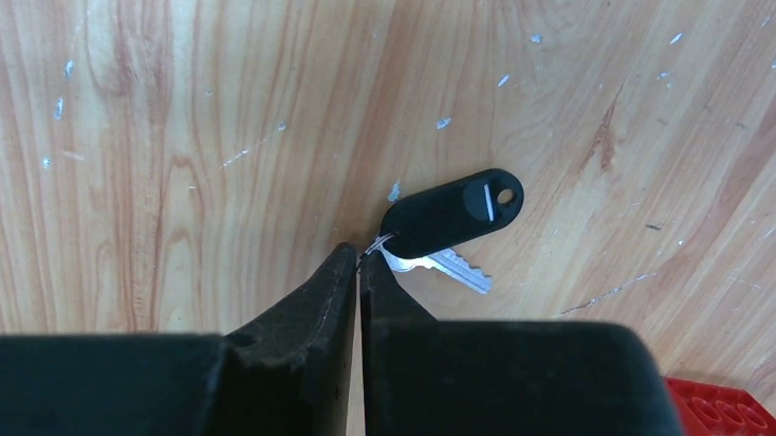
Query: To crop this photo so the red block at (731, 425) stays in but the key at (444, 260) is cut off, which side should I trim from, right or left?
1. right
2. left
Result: 2. left
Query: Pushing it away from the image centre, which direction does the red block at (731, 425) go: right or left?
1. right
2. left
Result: 1. right
